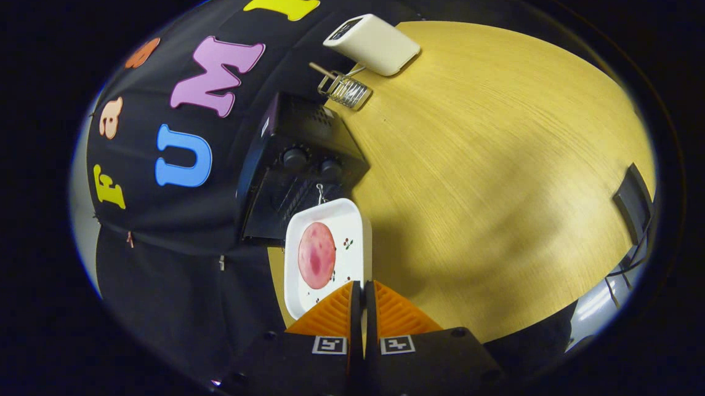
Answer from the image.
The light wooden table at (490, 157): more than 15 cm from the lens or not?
yes
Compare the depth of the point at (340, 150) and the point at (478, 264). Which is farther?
the point at (340, 150)
